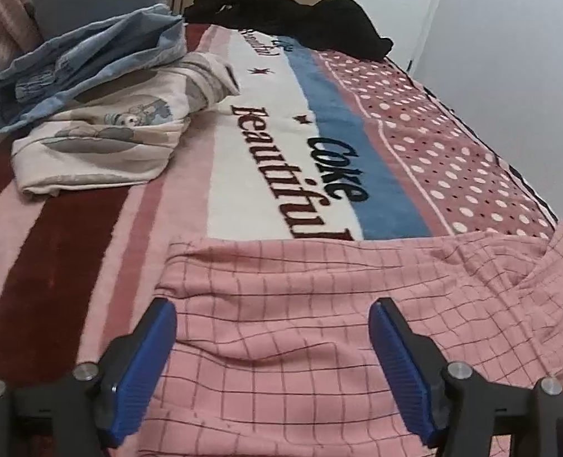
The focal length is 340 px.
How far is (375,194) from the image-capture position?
0.364 metres

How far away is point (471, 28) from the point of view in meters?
1.862

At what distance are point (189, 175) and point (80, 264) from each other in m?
0.147

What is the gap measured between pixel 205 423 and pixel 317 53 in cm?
93.6

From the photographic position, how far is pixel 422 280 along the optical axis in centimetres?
24.6

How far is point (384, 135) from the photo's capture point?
1.634 feet

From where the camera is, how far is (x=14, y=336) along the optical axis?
161mm

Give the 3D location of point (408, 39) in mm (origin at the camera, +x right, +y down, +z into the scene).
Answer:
(1083, -1571, 2418)

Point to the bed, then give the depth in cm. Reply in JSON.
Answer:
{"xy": [275, 149], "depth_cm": 40.2}

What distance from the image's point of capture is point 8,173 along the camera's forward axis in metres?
0.266

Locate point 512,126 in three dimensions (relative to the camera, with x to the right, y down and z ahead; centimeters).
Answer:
(139.0, -58.9, 164.4)

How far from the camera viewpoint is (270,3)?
2.972 feet

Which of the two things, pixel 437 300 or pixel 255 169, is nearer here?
pixel 437 300

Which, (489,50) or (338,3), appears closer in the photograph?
(338,3)

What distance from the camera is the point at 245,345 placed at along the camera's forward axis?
0.177 meters

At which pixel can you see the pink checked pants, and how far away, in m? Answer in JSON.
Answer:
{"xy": [331, 339], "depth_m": 0.193}

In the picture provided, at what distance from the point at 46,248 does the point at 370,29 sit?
97.7 centimetres

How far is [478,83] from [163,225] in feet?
7.791

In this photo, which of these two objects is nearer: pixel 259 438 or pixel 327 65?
pixel 259 438
